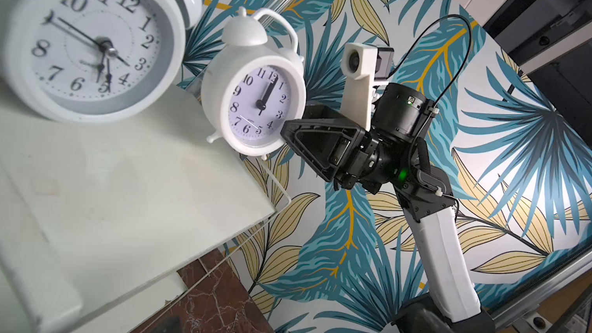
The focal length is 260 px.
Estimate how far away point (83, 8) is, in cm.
11.2
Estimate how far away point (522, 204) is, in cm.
68.7
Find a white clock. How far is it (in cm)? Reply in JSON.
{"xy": [252, 82], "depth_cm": 22.1}
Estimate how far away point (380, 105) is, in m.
0.353
